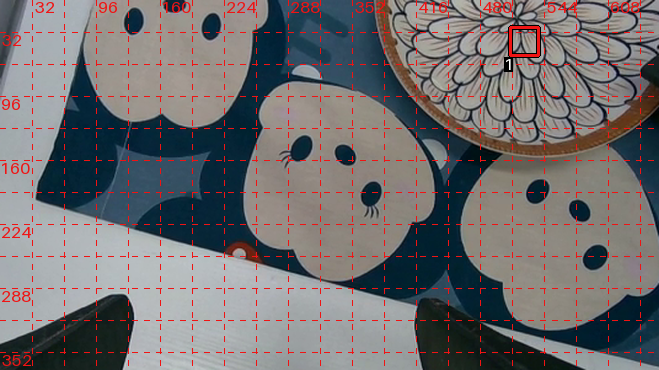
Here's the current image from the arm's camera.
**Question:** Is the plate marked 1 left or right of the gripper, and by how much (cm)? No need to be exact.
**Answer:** right by 16 centimetres

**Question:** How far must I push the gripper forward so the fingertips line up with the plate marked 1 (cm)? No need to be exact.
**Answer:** approx. 24 centimetres

